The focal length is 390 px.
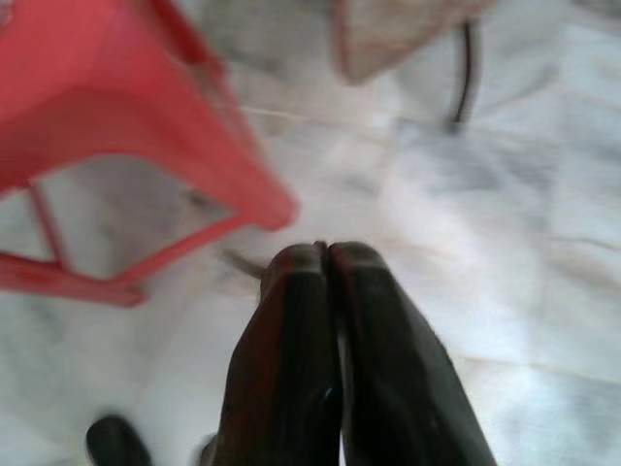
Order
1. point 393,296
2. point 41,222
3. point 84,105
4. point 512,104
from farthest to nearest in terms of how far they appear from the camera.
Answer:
point 512,104
point 41,222
point 84,105
point 393,296

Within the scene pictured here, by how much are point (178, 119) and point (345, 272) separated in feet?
0.730

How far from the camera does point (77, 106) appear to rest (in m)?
0.217

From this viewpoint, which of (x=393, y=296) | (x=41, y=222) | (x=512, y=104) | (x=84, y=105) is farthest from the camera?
(x=512, y=104)

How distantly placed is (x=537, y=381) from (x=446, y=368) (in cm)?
65.9

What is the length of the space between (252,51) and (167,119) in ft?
2.029

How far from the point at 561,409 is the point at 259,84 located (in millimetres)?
761

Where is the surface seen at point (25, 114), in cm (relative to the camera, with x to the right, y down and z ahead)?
(-15.5, -6.4, 21.8)

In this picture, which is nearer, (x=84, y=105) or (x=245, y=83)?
(x=84, y=105)

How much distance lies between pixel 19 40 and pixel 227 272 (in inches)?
18.25

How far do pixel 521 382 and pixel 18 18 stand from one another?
0.713 meters

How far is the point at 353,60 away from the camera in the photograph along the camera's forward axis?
34.2cm

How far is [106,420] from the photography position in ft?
2.024

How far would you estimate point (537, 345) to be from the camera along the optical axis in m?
0.596

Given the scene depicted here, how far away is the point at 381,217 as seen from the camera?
635mm

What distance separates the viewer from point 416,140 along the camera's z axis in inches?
25.88

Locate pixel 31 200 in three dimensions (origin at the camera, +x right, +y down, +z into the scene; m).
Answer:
(-0.425, -0.045, 0.611)

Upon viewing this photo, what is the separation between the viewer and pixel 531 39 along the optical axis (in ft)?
2.546

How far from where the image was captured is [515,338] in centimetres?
60.0

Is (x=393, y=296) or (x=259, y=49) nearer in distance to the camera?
(x=393, y=296)

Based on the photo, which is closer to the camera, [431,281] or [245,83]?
[431,281]

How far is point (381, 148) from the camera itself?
660 millimetres

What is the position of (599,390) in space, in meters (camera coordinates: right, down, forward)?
(0.449, 0.244, 0.582)
